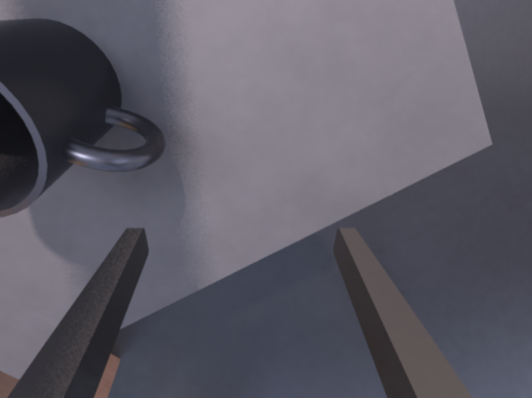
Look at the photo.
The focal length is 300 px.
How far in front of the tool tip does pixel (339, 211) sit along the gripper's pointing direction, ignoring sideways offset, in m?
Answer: For the fingertips to be even with pixel (339, 211), the arm must advance 0.101 meters.
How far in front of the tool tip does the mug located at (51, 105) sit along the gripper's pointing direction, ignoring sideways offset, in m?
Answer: For the fingertips to be even with the mug located at (51, 105), the arm must advance 0.030 meters.
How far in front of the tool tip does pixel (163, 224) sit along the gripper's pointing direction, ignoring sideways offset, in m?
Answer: For the fingertips to be even with pixel (163, 224), the arm must advance 0.101 meters.
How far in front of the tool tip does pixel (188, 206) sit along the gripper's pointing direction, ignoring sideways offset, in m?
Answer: For the fingertips to be even with pixel (188, 206), the arm must advance 0.101 meters.
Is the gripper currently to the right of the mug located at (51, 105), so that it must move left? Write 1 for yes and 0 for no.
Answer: 1
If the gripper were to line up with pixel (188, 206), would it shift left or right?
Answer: From the hand's current position, pixel (188, 206) is to the left.
